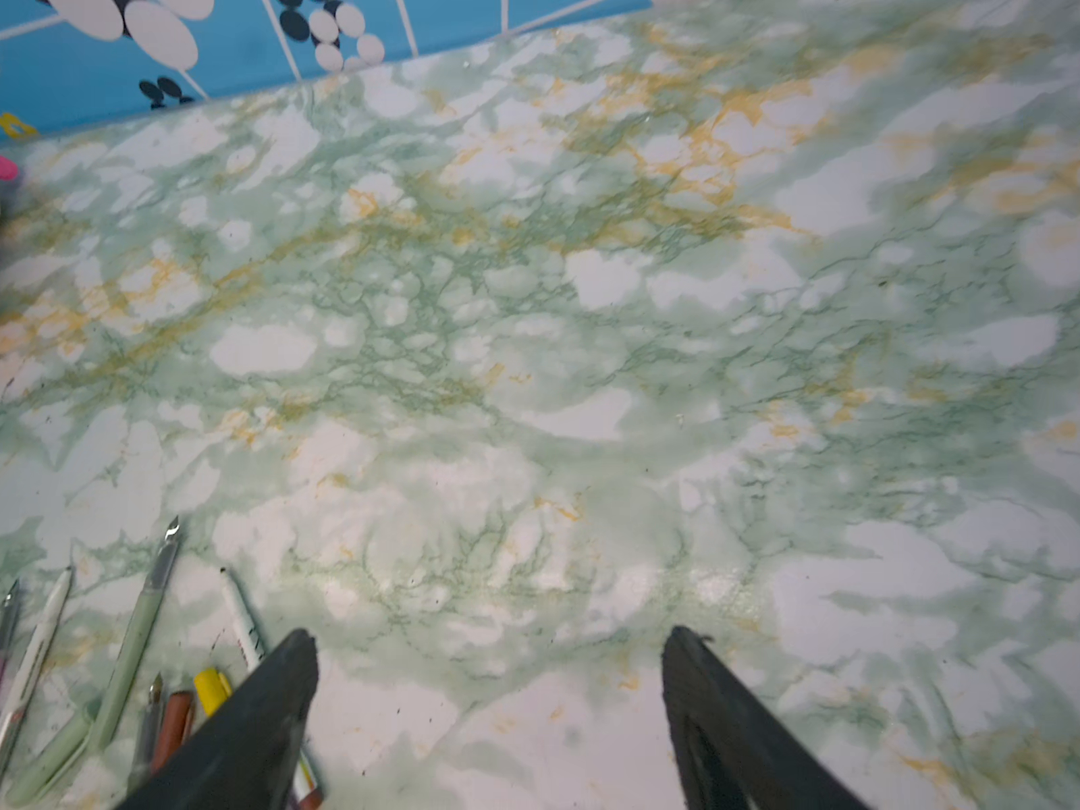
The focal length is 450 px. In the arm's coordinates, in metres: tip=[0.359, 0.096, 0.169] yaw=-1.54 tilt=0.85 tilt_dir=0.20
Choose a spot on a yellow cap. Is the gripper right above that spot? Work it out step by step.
Yellow cap: pixel (210, 690)
Where the gripper would land: (537, 605)
Error right in the image ≈ -0.042 m
Error up in the image ≈ -0.004 m
Image right, in the arm's axes = (cos(yaw), sin(yaw)) = (cos(-1.54), sin(-1.54)) = (0.031, -1.000)
Image up, in the arm's axes = (-sin(yaw), cos(yaw)) = (1.000, 0.031)
Move = error right × image right + error up × image up = -0.042 × (0.031, -1.000) + (-0.004) × (1.000, 0.031) = (-0.005, 0.042) m
Goal = tip + move = (0.359, 0.096) + (-0.005, 0.042) = (0.354, 0.138) m
Length of the move = √((-0.005)² + 0.042²) = 0.042 m
Lined up (within 0.02 m)? 0.042 ≥ 0.02, so no
